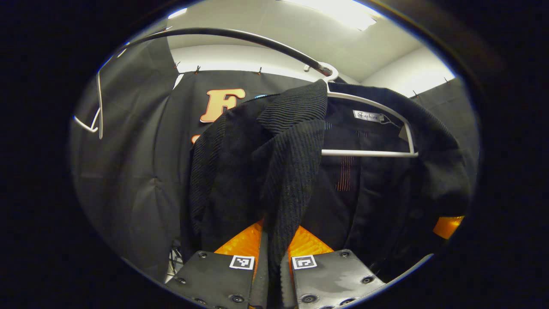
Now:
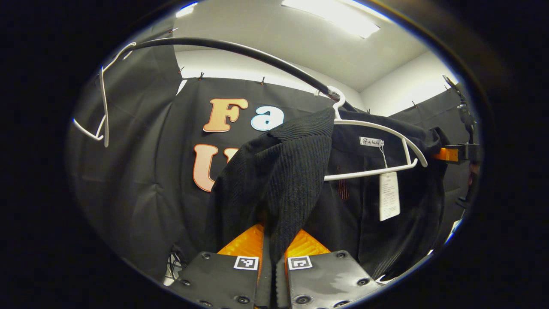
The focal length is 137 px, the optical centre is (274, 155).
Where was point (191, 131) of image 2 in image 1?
[188, 123]
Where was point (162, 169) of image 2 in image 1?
[161, 163]
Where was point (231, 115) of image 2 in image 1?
[228, 105]
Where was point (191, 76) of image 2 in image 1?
[188, 70]
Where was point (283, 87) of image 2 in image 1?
[281, 76]
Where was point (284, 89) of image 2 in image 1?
[282, 79]
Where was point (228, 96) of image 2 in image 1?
[225, 87]
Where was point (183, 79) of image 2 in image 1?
[180, 73]
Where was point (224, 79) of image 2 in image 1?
[221, 71]
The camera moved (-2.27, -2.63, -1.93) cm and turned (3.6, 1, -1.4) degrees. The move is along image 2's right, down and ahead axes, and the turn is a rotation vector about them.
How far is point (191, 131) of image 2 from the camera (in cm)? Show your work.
In image 1: (188, 123)
Lens distortion: too large to triangulate
Depth by eye ≈ 82.4 cm
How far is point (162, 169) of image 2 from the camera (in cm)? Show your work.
In image 1: (161, 163)
Lens distortion: too large to triangulate
Depth by eye ≈ 67.7 cm
